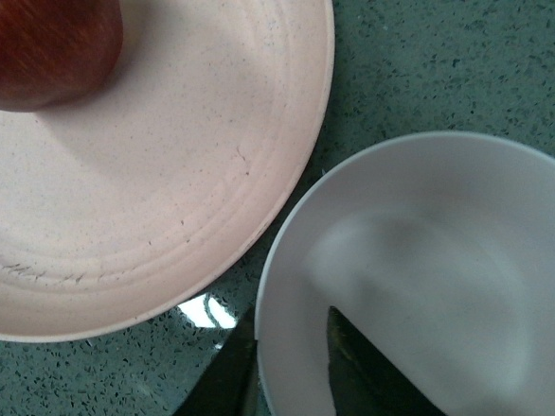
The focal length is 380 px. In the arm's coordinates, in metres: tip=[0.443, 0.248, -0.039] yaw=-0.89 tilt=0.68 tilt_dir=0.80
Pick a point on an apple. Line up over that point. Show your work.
Apple: at (26, 56)
Going straight down, the gripper lands at: (283, 307)
Gap right in the image: about -0.078 m
Gap up in the image: about 0.076 m
Image right, in the arm's axes = (cos(yaw), sin(yaw)) = (cos(-0.89), sin(-0.89)) = (0.629, -0.777)
Image up, in the arm's axes = (-sin(yaw), cos(yaw)) = (0.777, 0.629)
Move = gap right * image right + gap up * image up = -0.078 * (0.629, -0.777) + 0.076 * (0.777, 0.629) = (0.010, 0.108) m
Goal = tip + move = (0.443, 0.248) + (0.010, 0.108) = (0.453, 0.356) m
Distance to move = sqrt(0.010^2 + 0.108^2) = 0.108 m
Lined up before moving (within 0.02 m)? 0.108 >= 0.02, so no
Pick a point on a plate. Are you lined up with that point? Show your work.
Plate: at (98, 210)
Going straight down, the gripper lands at: (283, 307)
Gap right in the image: about -0.079 m
Gap up in the image: about 0.039 m
Image right, in the arm's axes = (cos(yaw), sin(yaw)) = (cos(-0.89), sin(-0.89)) = (0.629, -0.777)
Image up, in the arm's axes = (-sin(yaw), cos(yaw)) = (0.777, 0.629)
Move = gap right * image right + gap up * image up = -0.079 * (0.629, -0.777) + 0.039 * (0.777, 0.629) = (-0.019, 0.086) m
Goal = tip + move = (0.443, 0.248) + (-0.019, 0.086) = (0.424, 0.334) m
Distance to move = sqrt((-0.019)^2 + 0.086^2) = 0.088 m
Lined up (within 0.02 m)? 0.088 >= 0.02, so no
